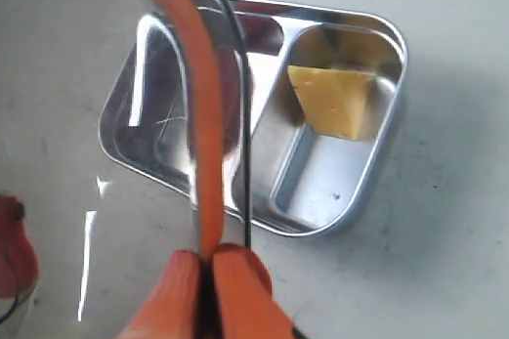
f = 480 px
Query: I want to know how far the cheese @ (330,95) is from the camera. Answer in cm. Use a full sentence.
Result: Looking through the camera, the cheese @ (330,95) is about 32.4 centimeters away.
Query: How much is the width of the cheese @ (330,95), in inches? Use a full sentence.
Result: To fit around the cheese @ (330,95), the fingers should spread 1.9 inches.
